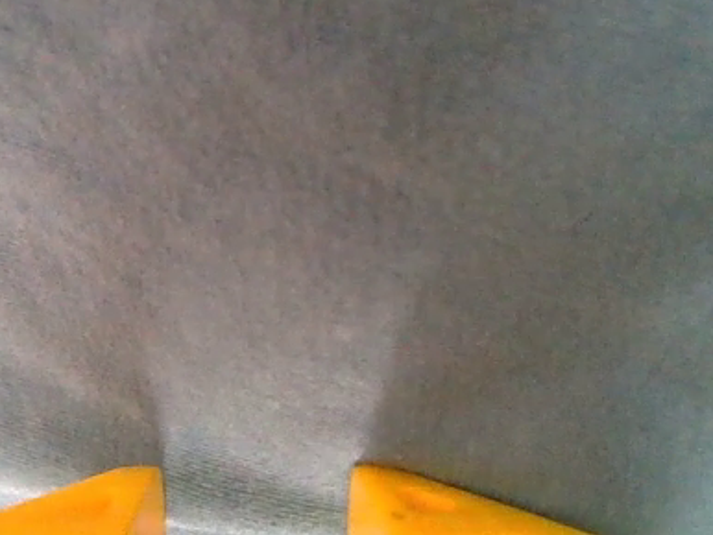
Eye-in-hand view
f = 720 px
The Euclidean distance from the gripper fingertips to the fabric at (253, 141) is five centimetres.
